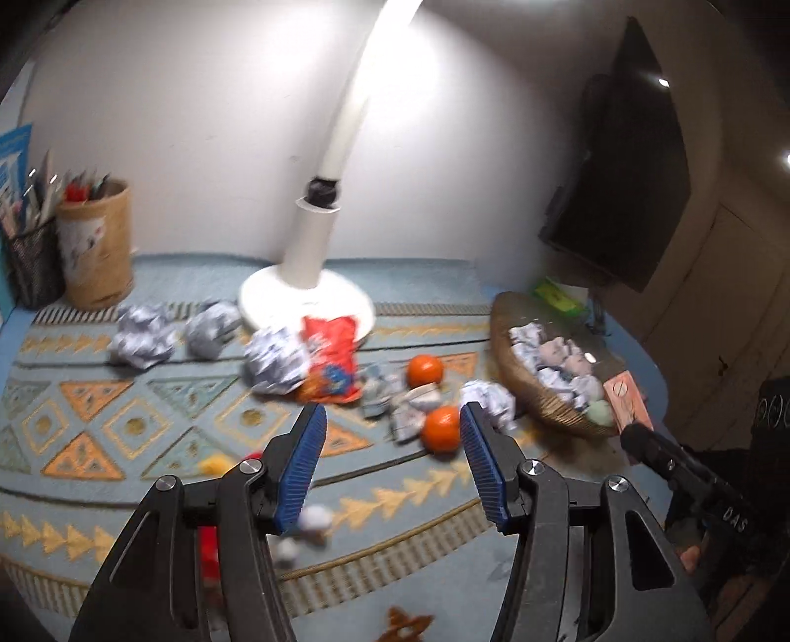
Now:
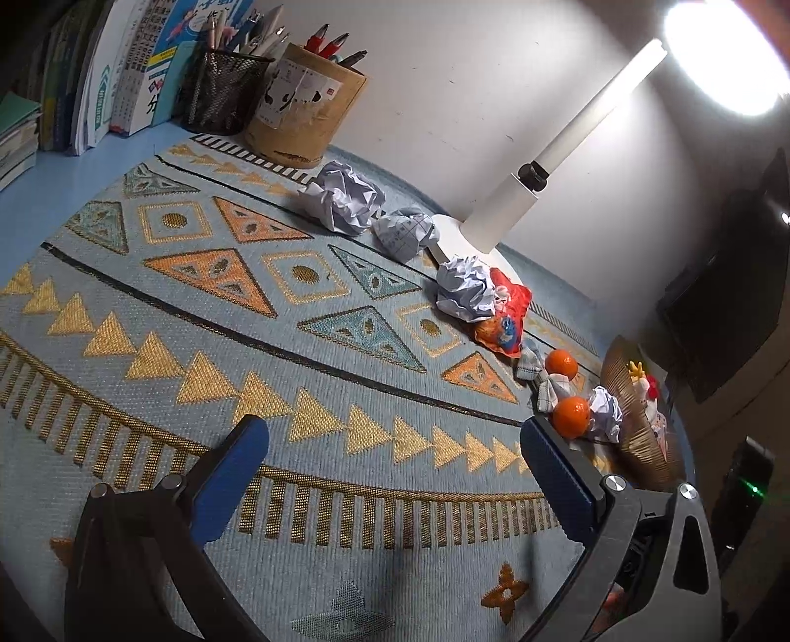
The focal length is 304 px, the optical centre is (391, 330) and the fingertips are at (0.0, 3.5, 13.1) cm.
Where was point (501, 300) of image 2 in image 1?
[318, 351]
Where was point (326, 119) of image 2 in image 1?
[110, 254]
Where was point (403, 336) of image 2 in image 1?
[226, 441]
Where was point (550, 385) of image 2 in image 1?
[407, 408]
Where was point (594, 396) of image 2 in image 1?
[463, 397]
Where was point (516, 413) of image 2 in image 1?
[370, 456]
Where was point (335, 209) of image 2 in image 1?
[133, 354]
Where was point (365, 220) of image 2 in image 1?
[165, 343]
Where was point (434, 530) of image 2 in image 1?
[296, 603]
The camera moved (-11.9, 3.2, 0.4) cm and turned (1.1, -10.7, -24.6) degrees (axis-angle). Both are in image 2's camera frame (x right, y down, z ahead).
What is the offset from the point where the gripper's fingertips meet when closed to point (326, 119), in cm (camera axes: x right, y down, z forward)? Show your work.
Same point in image 1: (110, 254)
Lens distortion: too large to triangulate
Depth by eye: about 23.8 cm
Right of the camera: about -6.3 cm
Down from the camera: about -20.4 cm
Offset = (right, down, depth) - fingertips = (-6.3, -20.4, 23.8) - (0.0, 3.5, 13.1) = (-6.3, -23.9, 10.7) cm
Is that point where the fingertips would close? no
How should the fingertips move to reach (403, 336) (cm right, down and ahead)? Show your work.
Same point in image 1: (226, 441)
Lens distortion: too large to triangulate
Depth by eye: about 20.6 cm
Right of the camera = (x - centre x) * depth / focal length = (403 - 391) * 20.6 / 304 = 0.8 cm
Down from the camera = (y - centre y) * depth / focal length = (336 - 330) * 20.6 / 304 = 0.4 cm
Offset = (right, down, depth) - fingertips = (0.8, 0.4, 20.6) - (0.0, 3.5, 13.1) = (0.8, -3.1, 7.5) cm
Is that point where the fingertips would close? no
